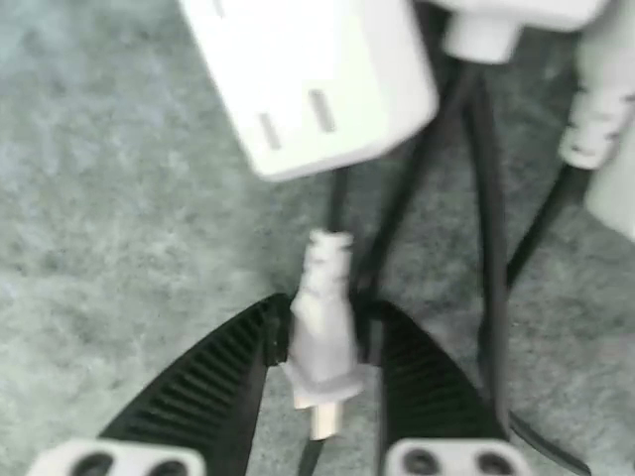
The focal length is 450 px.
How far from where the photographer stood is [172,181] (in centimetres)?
10.4

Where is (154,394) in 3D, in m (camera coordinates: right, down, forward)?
(-0.034, 0.031, 0.089)

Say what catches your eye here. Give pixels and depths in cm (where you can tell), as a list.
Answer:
- white plug (322, 347): 11.1 cm
- white outlet socket (308, 79)

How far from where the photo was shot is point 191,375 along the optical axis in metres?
0.095

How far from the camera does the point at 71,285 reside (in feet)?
0.388

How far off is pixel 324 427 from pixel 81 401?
0.075 m

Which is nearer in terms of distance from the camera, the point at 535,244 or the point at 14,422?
the point at 535,244

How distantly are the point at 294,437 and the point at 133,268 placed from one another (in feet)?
0.231

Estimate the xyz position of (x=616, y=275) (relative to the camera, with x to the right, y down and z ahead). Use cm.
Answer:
(7.1, 0.9, 11.0)

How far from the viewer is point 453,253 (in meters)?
0.110

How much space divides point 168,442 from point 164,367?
54 millimetres

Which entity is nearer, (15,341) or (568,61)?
(568,61)

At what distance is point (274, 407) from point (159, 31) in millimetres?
103

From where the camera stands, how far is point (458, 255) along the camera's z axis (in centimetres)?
11.0

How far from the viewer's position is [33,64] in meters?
0.093

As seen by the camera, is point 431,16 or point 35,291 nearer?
point 431,16

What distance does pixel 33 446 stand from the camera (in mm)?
144

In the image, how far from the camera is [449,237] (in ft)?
0.355
